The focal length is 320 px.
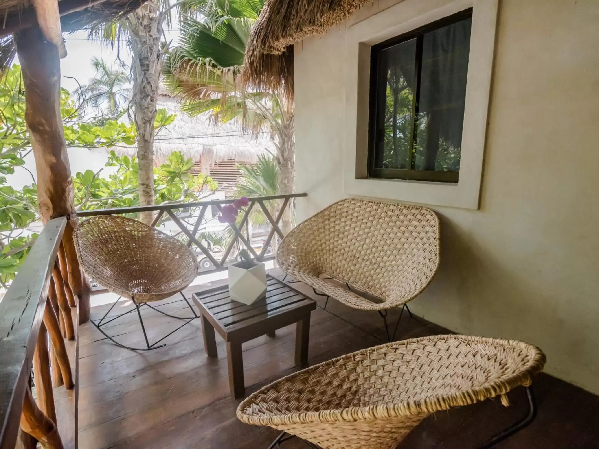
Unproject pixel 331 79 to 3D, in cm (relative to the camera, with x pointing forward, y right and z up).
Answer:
(276, 28, 126)

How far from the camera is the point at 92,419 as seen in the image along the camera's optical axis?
144cm

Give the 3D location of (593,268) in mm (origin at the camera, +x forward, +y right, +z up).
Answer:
(1456, 1350, -201)

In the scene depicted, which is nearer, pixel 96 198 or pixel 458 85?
pixel 458 85

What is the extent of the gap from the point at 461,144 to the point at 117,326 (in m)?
2.56

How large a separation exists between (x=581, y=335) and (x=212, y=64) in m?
3.58

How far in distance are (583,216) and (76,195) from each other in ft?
16.3

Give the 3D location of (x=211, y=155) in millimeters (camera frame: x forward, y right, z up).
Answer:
(7559, -2082, 1638)

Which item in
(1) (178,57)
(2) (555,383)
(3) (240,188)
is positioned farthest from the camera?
(3) (240,188)

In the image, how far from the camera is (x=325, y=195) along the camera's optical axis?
3.02 meters

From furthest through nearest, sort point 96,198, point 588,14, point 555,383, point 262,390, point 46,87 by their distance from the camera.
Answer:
point 96,198
point 46,87
point 555,383
point 588,14
point 262,390

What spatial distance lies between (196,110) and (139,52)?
81cm

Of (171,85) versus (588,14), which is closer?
(588,14)

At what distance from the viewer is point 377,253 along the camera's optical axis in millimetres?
2228

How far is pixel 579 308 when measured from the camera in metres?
1.52

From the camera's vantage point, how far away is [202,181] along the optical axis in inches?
220

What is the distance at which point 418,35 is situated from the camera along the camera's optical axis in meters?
2.14

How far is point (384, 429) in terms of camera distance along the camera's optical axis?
84 centimetres

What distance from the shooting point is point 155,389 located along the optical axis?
1634mm

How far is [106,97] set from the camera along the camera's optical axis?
32.6 ft

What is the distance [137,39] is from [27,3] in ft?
6.48

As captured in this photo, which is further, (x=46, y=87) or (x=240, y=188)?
(x=240, y=188)

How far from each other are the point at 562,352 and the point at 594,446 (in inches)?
17.2
